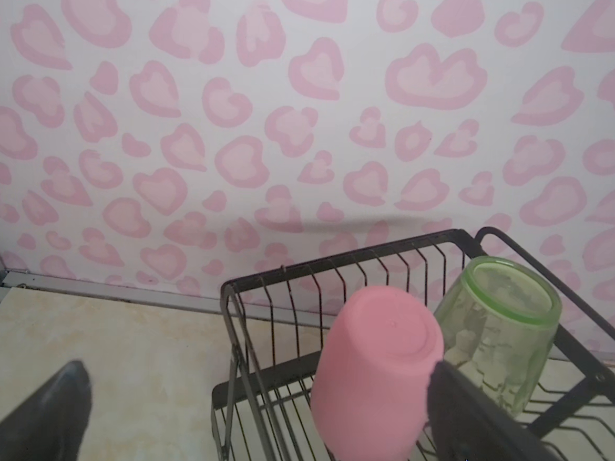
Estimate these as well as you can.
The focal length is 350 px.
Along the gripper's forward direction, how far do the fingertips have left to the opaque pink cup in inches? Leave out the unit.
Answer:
3.1
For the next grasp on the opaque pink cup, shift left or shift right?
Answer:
right
